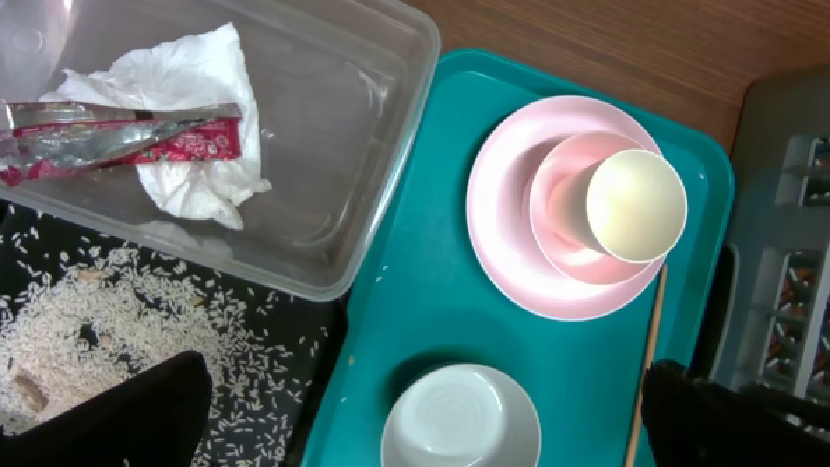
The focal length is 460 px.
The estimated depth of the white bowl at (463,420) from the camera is 37.4 cm.
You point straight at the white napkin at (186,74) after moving 17.2 cm to the left and 2.2 cm up.
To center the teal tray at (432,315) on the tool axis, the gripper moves 0.2 cm to the right and 16.6 cm down.
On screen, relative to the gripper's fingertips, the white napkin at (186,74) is higher.
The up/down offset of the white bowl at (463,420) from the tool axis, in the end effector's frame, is 24.3 cm down.
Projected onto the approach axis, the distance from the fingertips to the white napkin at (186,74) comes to 25.9 cm.
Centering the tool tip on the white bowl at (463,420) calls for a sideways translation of 2.8 cm to the right.
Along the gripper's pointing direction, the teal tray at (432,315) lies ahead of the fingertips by 23.1 cm.
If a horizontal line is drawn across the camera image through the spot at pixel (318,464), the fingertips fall above it.
